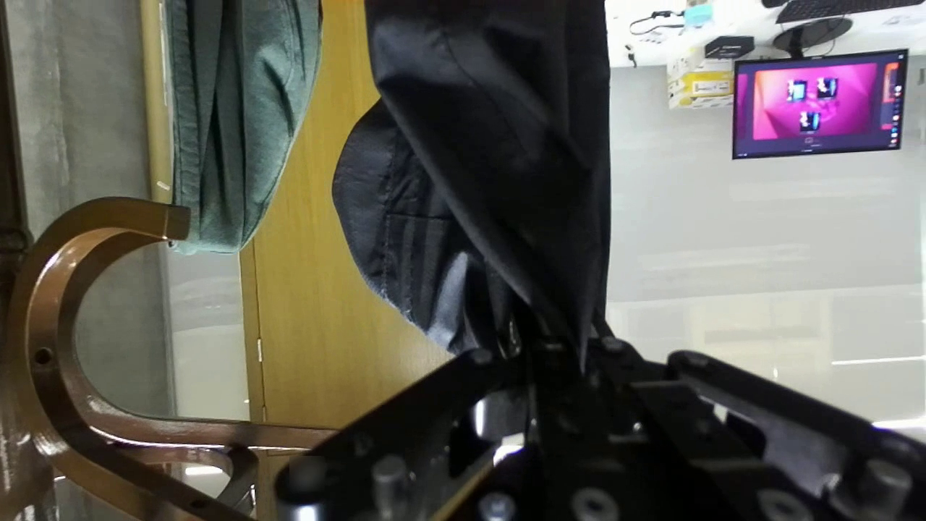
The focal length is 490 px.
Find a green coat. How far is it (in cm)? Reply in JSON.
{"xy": [239, 122], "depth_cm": 38.7}
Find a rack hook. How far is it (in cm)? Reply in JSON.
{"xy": [109, 217], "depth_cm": 26.1}
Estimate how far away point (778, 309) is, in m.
2.272
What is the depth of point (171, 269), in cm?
218.8
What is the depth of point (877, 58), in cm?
184.3
